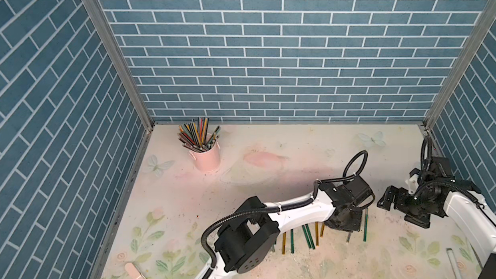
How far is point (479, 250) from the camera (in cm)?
49.9
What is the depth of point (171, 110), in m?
1.23
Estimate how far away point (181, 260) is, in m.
0.88
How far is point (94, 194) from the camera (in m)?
0.91
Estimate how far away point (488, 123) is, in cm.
92.6
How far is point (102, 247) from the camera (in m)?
0.94
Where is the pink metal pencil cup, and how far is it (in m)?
(208, 160), 1.024 m
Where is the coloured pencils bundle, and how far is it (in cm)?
(194, 134), 100.0 cm
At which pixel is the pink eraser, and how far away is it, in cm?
(137, 277), 81.5 cm
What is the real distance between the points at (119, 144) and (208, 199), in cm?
38.4
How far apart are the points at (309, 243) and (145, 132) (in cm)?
83.8
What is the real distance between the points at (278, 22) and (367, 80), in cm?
40.9
